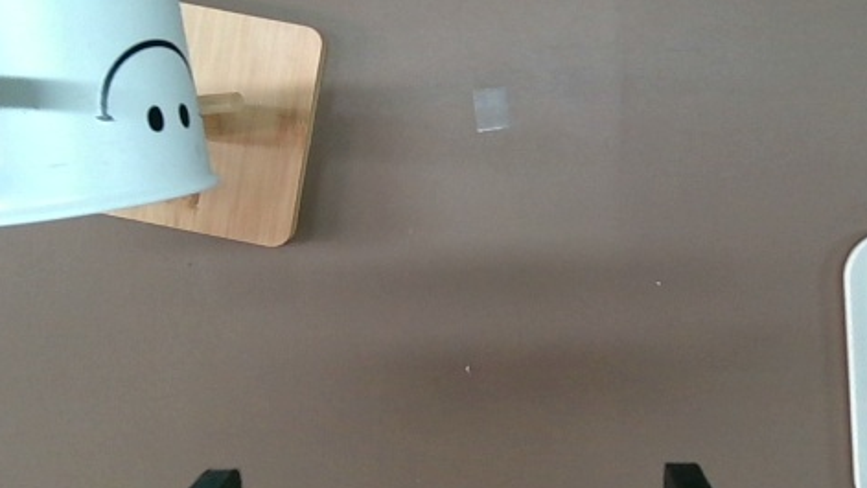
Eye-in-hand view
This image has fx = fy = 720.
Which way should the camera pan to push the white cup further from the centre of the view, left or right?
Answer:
Right.
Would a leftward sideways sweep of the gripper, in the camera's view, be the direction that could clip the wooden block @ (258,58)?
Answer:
Yes.
